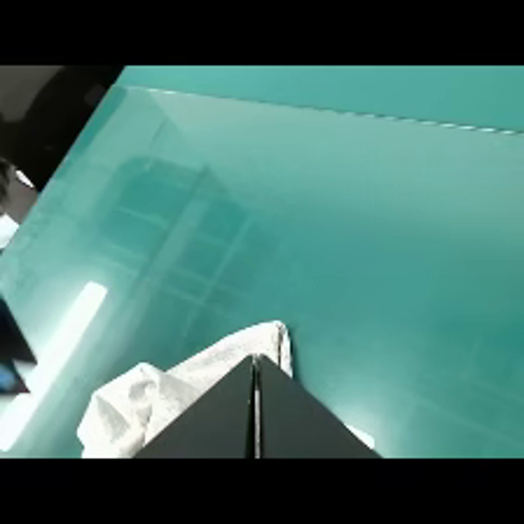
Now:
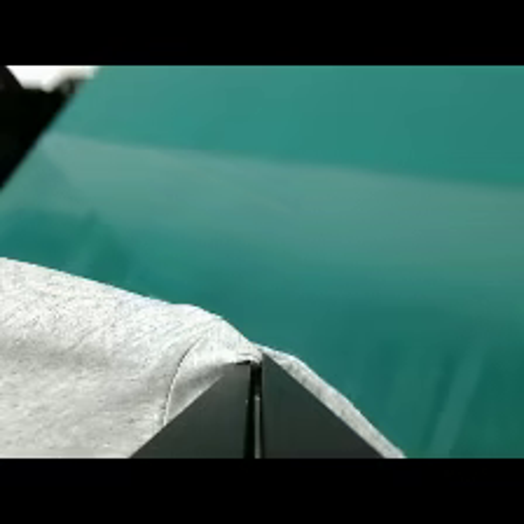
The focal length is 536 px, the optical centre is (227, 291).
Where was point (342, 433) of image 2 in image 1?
on the gripper
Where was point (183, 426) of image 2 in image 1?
on the gripper
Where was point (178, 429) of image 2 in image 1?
on the gripper
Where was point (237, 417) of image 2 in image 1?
on the gripper
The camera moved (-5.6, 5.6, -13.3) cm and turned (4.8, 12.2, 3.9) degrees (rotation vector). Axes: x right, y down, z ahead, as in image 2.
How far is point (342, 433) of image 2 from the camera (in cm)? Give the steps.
In image 1: it moves with the camera, so can't triangulate
Estimated depth ≈ 11.4 cm
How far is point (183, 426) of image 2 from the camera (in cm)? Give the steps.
In image 1: it moves with the camera, so can't triangulate
Estimated depth ≈ 11.7 cm
